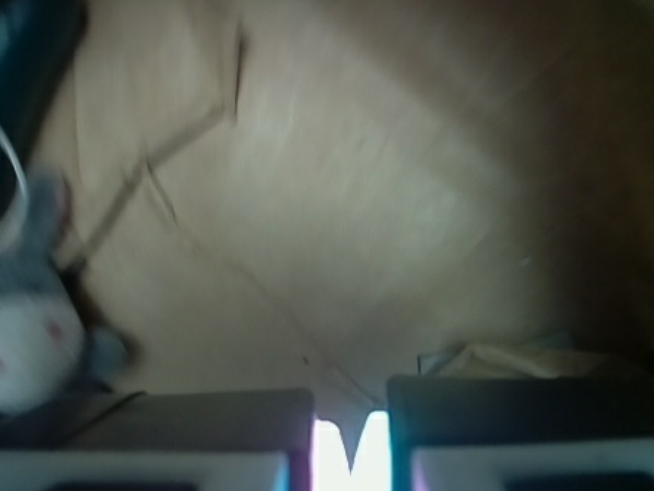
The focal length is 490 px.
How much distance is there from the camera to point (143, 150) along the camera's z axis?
14.4 cm

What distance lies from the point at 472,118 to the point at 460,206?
0.085ft

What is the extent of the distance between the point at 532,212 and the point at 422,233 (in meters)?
0.03

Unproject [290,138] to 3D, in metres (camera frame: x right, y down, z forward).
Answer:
(-0.011, -0.032, 0.145)

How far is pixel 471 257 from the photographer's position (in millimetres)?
150

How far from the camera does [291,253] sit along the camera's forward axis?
5.86 inches

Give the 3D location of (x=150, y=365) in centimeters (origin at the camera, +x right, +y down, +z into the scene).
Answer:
(-5.6, 3.8, 15.1)

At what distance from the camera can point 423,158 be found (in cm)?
14.4

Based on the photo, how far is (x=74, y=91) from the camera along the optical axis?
0.461 feet

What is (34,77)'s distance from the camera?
129 millimetres

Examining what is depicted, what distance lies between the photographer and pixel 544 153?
0.458 ft

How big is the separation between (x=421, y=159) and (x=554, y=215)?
0.04 metres

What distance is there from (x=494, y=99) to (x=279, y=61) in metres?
0.06

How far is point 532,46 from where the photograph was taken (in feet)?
0.44

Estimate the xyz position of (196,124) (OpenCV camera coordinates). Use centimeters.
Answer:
(-3.9, -3.6, 14.3)

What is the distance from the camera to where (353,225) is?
0.15 meters
